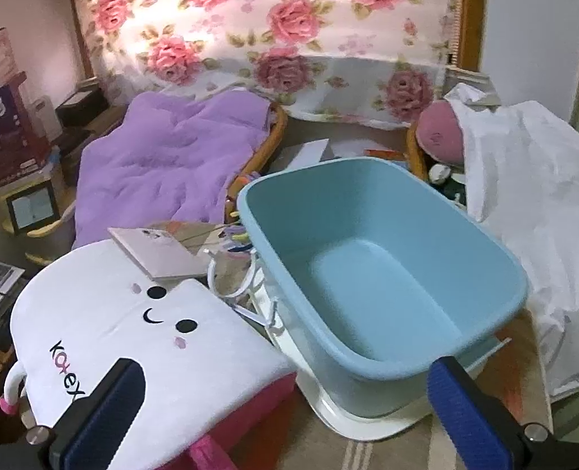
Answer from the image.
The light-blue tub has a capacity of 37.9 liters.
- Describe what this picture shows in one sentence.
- An empty light-blue tub sits in a cluttered room beside a white cushion-like item with a simple face on it, with purple fabric and a floral cloth behind.
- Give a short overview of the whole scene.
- A light-blue tub with rounded corners stands empty among household clutter, with a white item bearing a simple black face to its left. Behind them are a piece of purple fabric and a cloth printed with pink and red flowers. White material hangs on the right, and two dark gripper fingers reach in from the bottom corners.
- Say how far the empty light-blue tub located at column 379, row 262 is from the white cloth located at column 536, row 217. Give it in centimeters. Return JSON.
- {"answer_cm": 44.7}
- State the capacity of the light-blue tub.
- The light-blue tub has a capacity of 37.9 liters.
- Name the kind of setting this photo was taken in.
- A cluttered indoor room
